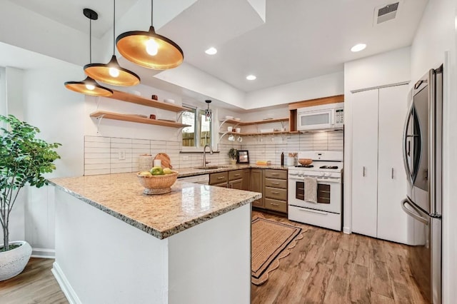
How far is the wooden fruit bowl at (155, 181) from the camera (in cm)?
122.3
